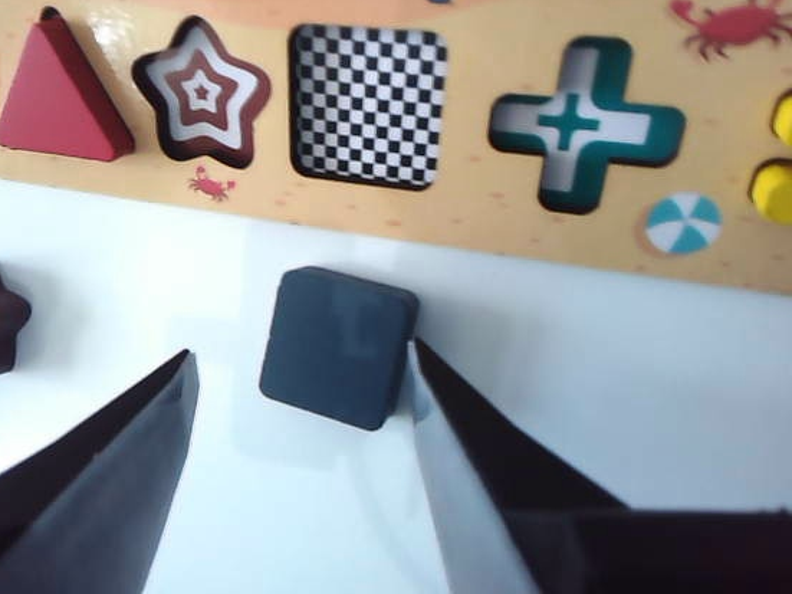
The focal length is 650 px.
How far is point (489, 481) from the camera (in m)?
0.071
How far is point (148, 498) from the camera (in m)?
0.093
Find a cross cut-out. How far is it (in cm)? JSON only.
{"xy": [582, 127], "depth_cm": 12.8}
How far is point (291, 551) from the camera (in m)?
0.174
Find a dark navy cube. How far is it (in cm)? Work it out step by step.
Position in the image: (342, 328)
Edge pixels: (320, 413), (354, 277)
Size in pixels = sqrt((354 - 320)^2 + (413 - 277)^2) = 140 px
Physical size ≈ 3.3 cm
Distance from the camera = focal length * physical size / size in pixels = 650 * 3.3 / 140 = 15.3 cm
